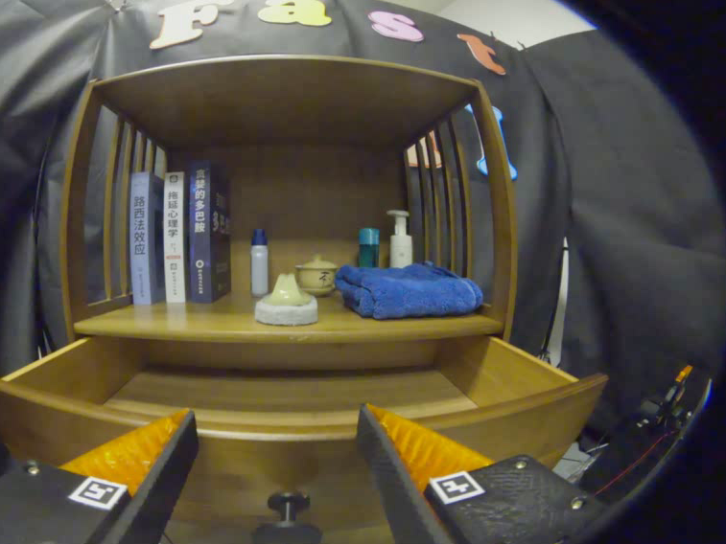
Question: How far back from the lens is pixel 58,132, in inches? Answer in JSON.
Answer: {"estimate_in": 17.2}

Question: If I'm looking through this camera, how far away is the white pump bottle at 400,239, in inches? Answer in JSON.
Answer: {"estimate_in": 25.7}

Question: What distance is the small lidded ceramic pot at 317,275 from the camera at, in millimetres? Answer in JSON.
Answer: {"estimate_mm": 580}

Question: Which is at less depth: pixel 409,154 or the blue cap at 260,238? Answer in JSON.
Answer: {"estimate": "blue cap at 260,238"}

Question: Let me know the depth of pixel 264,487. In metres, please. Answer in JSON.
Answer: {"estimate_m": 0.137}

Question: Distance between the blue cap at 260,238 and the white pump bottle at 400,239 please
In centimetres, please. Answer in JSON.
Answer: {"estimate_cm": 28.5}

